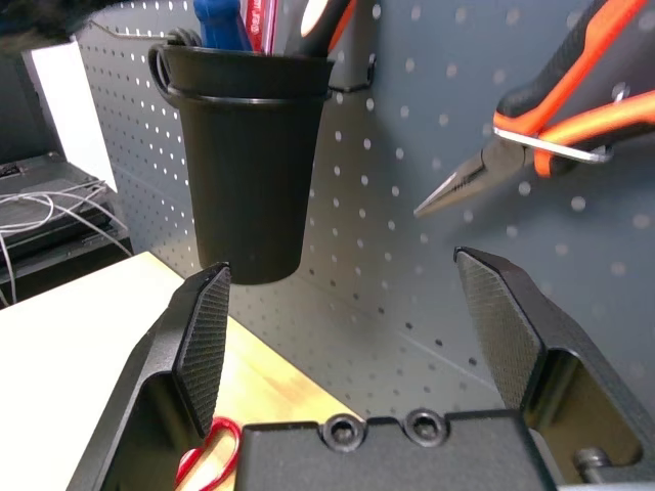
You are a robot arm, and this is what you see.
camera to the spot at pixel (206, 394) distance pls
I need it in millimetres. Approx. 103 millimetres
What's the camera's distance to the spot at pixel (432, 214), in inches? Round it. Approx. 10 inches
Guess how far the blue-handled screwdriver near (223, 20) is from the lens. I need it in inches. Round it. Approx. 8 inches
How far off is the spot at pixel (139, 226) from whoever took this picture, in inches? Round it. Approx. 24 inches
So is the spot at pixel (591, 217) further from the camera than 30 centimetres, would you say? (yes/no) No
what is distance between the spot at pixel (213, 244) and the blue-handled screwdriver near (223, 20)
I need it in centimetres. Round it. Approx. 12 centimetres
